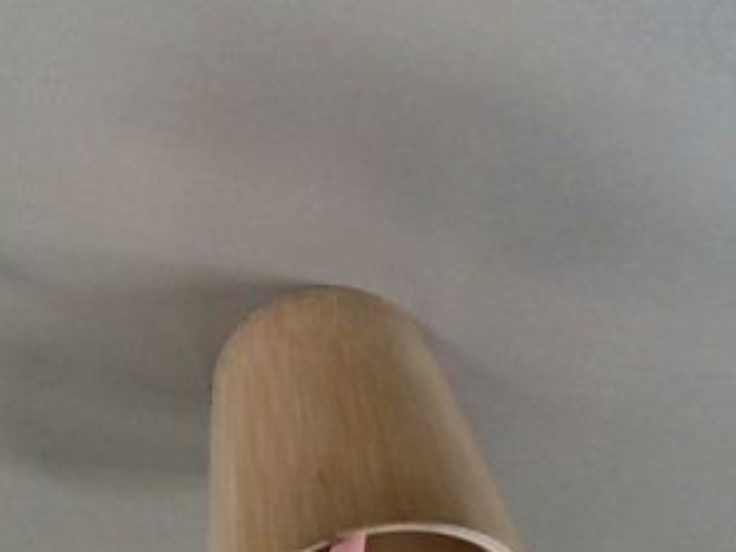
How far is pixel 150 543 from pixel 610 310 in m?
0.190

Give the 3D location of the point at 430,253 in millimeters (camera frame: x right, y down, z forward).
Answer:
(21, -8, 329)

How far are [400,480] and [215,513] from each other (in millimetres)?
59

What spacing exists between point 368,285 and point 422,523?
0.422 feet

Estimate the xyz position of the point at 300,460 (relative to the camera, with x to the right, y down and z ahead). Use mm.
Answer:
(-17, 46, 240)

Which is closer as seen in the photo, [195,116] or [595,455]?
[195,116]

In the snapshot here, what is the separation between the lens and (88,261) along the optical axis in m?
0.312

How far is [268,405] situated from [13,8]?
135 millimetres

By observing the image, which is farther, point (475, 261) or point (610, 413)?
point (610, 413)

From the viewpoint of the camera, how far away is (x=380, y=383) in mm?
267

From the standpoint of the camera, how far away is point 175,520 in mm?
358

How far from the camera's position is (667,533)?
39.7 cm

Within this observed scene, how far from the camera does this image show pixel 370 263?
32.7 centimetres

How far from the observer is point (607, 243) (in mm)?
338

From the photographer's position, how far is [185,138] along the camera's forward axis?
0.986ft

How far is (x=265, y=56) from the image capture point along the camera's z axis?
294mm

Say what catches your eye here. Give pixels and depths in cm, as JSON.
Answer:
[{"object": "wooden cup", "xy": [355, 473], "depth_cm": 22.8}]

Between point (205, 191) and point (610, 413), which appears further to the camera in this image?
point (610, 413)
